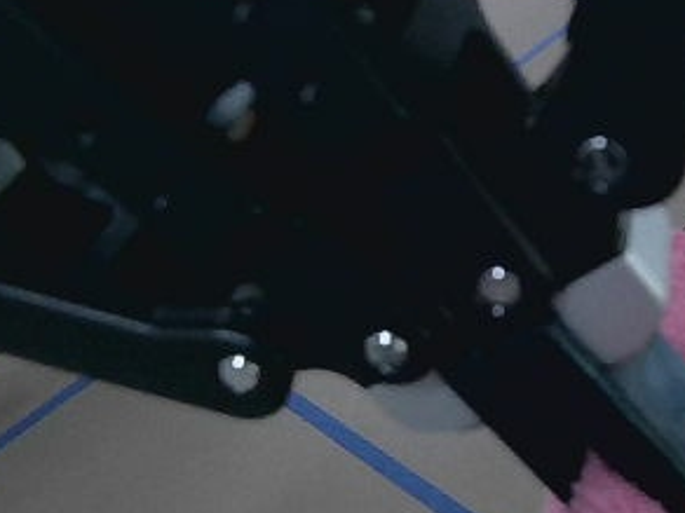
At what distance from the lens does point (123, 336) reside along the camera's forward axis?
0.138 m

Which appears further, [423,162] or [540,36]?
[540,36]

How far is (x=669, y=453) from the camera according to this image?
5.23 inches

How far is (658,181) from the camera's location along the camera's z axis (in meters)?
0.117

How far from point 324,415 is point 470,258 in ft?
1.430

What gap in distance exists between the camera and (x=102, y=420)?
60.3cm

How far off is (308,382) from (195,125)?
0.462 metres

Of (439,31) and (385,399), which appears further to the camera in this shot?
(385,399)

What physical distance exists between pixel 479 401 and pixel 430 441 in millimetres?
385

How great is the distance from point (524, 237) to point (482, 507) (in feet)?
1.216

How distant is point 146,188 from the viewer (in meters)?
0.125

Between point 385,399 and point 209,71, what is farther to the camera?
point 385,399

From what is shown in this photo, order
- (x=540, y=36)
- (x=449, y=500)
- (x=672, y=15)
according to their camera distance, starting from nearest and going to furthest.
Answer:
(x=672, y=15)
(x=449, y=500)
(x=540, y=36)

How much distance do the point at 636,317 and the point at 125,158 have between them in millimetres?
61

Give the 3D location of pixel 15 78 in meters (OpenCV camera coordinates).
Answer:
(-0.033, -0.018, 0.119)

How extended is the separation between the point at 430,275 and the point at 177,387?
3.7 cm

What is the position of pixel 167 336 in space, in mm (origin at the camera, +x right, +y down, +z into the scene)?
(-21, 10, 137)

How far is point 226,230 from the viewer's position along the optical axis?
128 mm

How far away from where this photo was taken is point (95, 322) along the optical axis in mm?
138

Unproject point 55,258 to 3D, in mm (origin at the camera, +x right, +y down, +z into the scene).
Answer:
(-34, 0, 135)

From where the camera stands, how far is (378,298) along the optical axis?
130 mm

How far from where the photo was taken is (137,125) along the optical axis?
12.0 cm

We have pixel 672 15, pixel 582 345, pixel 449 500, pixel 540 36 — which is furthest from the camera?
pixel 540 36
